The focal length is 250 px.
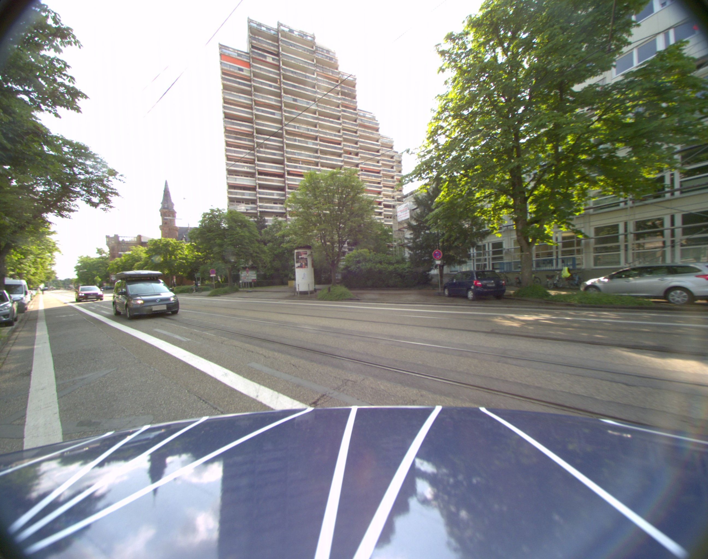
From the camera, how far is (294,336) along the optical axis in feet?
22.1

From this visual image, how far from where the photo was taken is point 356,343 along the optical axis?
659 cm

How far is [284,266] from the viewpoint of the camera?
44209mm

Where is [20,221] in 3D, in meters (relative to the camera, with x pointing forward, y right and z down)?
(11.89, -16.02, -2.90)

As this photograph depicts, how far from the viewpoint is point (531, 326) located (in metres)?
7.23

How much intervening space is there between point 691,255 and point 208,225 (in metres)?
39.0

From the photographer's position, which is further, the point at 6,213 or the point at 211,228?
the point at 211,228

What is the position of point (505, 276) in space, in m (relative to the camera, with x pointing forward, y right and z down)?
(20.59, 12.45, -0.48)

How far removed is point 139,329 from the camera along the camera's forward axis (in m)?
9.17

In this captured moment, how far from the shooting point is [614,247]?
17604 mm

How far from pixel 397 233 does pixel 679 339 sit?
28605 mm

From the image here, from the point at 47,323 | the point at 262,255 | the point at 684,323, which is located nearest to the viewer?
the point at 684,323

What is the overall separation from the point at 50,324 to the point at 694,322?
1001 inches

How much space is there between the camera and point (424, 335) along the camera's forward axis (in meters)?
6.93

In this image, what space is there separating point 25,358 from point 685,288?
62.5ft

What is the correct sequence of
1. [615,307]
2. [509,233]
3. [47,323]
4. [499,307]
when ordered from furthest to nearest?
[509,233], [47,323], [499,307], [615,307]

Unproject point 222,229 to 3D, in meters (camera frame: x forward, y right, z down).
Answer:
(33.27, -17.77, -7.07)

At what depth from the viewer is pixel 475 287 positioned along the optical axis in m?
11.4

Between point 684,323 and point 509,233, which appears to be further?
point 509,233

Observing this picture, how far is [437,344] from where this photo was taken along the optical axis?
5.94 meters

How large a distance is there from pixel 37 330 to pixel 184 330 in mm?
8310

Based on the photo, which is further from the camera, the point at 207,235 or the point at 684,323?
the point at 207,235

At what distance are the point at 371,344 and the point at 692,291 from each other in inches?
415
